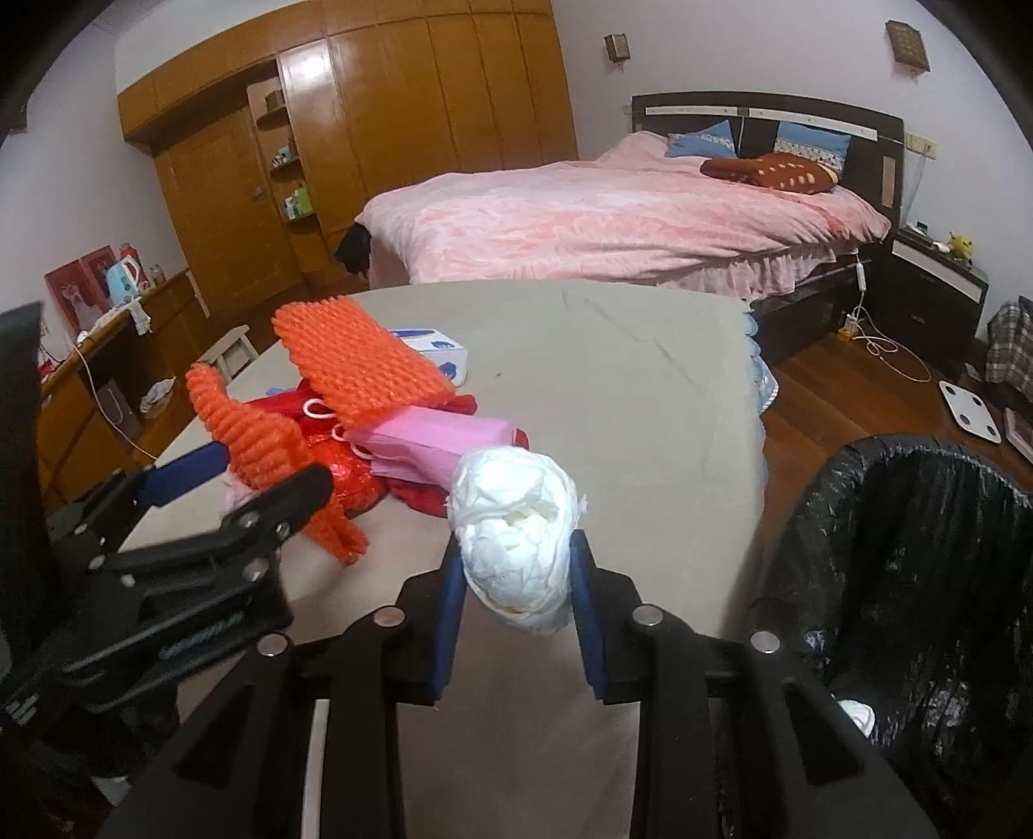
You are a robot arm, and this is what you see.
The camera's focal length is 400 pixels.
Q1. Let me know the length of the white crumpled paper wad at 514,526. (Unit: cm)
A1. About 4.9 centimeters.

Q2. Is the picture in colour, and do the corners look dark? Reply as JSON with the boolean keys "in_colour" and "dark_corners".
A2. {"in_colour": true, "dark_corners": true}

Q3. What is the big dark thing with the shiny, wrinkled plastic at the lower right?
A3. It looks like a trash bin lined with a black plastic bag.

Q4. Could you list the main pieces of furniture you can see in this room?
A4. I can see a bed with a dark headboard, a black nightstand, wooden wardrobes, a wooden desk or cabinet on the left, a small stool and a covered table.

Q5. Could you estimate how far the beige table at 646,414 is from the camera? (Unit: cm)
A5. Somewhere near 24.5 centimeters.

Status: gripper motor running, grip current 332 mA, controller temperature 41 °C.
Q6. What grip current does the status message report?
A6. 332 mA

